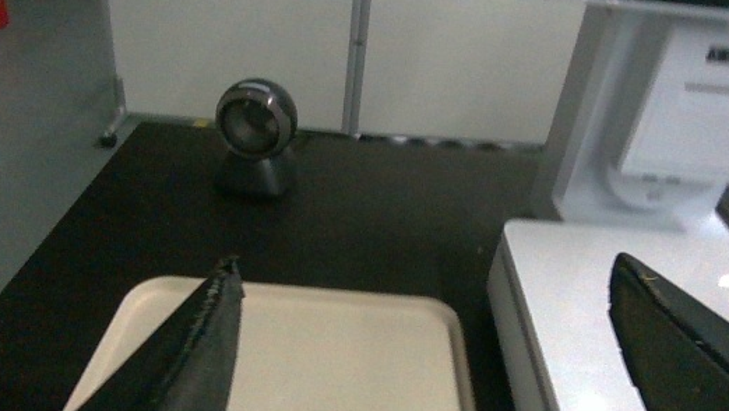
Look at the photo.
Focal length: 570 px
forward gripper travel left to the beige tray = 22 cm
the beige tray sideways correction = 2 cm to the left
